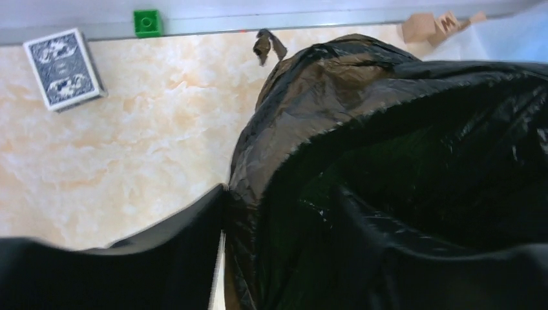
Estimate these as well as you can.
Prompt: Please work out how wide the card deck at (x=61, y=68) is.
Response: around 6.8 cm

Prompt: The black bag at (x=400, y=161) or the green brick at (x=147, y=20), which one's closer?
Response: the black bag

